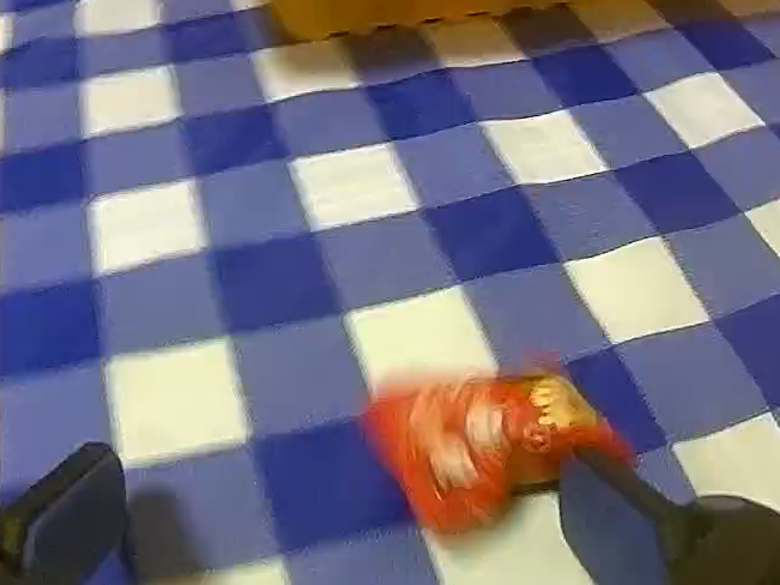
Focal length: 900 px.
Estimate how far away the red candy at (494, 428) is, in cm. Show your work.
Physical size ~ 3.9 cm
Endpoints: (392, 477), (576, 389)
Apparent size = sqrt((576 - 392)**2 + (477 - 389)**2) = 204 px
Depth = focal length * physical size / apparent size = 900 * 3.9 / 204 = 17.2 cm
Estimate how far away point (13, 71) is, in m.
0.280
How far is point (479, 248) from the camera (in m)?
0.220
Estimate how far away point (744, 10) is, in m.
0.292
